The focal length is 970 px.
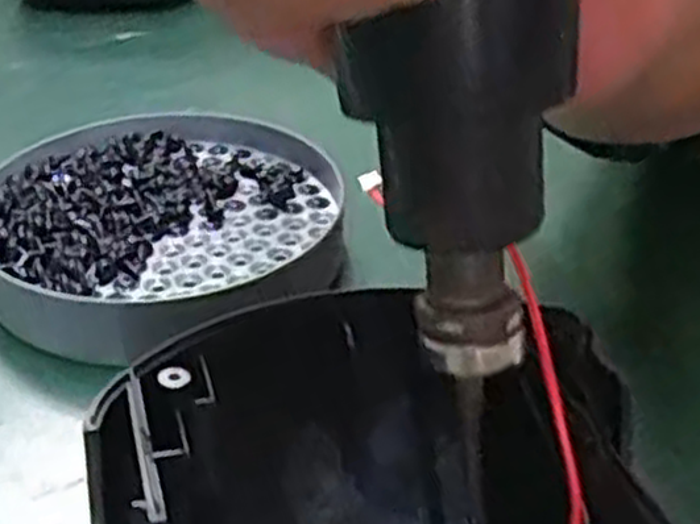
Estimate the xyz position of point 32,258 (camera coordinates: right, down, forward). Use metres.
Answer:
(-0.090, -0.001, 0.267)

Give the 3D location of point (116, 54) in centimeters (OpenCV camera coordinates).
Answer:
(-11.2, -10.0, 45.4)

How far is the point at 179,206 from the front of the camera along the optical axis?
0.986 feet

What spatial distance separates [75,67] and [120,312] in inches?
9.26

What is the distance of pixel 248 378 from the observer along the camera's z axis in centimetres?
17.6

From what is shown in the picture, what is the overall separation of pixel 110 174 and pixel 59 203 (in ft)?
0.076

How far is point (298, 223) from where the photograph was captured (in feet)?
0.982

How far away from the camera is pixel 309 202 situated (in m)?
0.308

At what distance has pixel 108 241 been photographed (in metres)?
0.280

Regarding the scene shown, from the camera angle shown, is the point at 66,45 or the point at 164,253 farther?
the point at 66,45

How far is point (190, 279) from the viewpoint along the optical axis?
0.895ft

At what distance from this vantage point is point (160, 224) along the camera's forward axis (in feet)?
0.955

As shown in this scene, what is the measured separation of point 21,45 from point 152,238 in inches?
8.87

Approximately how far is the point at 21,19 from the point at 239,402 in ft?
1.282

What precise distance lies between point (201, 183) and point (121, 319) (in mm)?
81

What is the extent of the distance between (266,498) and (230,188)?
15.2 cm

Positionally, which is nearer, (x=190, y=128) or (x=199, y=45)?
(x=190, y=128)

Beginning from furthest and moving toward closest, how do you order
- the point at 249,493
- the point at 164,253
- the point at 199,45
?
1. the point at 199,45
2. the point at 164,253
3. the point at 249,493

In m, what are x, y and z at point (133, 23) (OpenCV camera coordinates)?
(-0.112, -0.125, 0.493)

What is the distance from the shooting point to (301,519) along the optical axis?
17.8cm

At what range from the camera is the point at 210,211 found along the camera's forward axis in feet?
0.988

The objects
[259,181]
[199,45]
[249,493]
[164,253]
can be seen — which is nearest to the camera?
[249,493]
